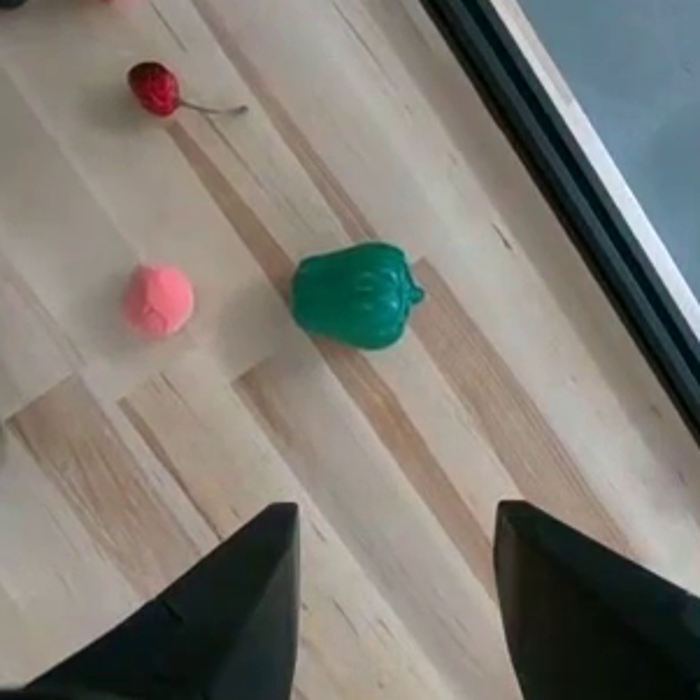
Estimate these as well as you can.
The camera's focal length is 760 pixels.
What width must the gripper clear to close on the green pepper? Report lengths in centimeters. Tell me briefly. Around 5.8 cm, I'd say.
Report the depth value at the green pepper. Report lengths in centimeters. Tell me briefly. About 32.7 cm from the camera.
